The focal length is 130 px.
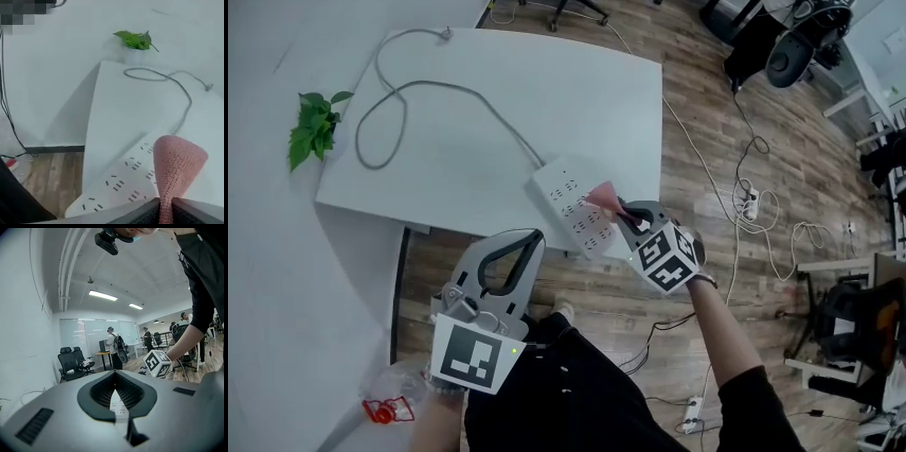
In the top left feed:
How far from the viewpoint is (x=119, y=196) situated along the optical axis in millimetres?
158

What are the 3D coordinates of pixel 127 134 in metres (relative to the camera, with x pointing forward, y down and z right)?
(0.297, 0.049, 0.032)

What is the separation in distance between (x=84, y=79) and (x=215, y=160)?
808 mm

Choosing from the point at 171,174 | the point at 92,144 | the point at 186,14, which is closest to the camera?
the point at 171,174

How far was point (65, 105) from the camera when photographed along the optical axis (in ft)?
3.148

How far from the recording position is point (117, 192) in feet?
0.537

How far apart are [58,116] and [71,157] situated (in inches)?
15.17

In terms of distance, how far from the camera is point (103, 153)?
10.03 inches

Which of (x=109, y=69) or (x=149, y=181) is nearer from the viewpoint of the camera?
(x=149, y=181)

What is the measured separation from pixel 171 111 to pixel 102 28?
59.4 cm

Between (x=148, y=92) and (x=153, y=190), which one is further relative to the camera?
(x=148, y=92)

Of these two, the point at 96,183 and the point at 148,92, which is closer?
the point at 96,183

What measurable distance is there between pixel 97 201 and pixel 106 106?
10.49 inches

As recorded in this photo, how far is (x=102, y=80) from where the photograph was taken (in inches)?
21.33

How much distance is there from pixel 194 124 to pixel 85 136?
914 mm

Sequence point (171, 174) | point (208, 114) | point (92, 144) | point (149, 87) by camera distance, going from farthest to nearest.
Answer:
point (149, 87)
point (208, 114)
point (92, 144)
point (171, 174)

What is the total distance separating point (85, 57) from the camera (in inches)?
31.20

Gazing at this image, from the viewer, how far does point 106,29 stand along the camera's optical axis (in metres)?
0.709

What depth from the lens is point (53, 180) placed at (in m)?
0.996

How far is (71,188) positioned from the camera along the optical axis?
0.940 meters

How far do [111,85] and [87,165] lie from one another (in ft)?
1.117

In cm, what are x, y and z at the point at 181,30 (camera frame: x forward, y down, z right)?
(67.8, -50.1, 35.6)

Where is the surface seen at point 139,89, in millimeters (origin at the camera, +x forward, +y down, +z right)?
(500, -86, 99)
